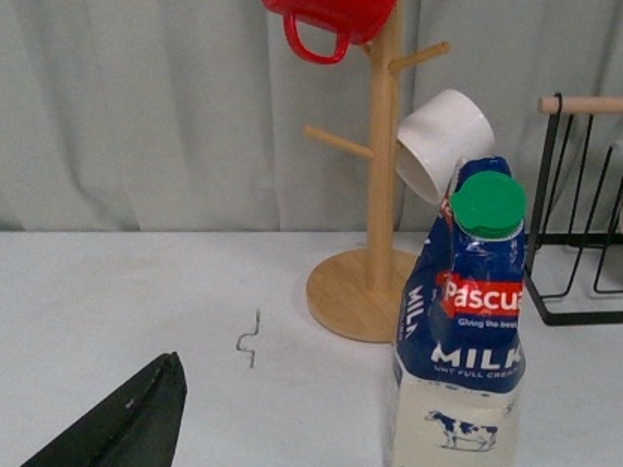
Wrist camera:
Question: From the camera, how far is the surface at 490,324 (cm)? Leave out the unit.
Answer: 26.4

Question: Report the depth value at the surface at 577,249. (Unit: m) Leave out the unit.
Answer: 0.586

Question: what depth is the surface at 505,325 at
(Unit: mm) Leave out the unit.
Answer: 265

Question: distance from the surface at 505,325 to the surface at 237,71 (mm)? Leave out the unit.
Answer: 343

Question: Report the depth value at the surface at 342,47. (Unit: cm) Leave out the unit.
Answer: 38.6

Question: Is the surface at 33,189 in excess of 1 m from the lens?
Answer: Nope.

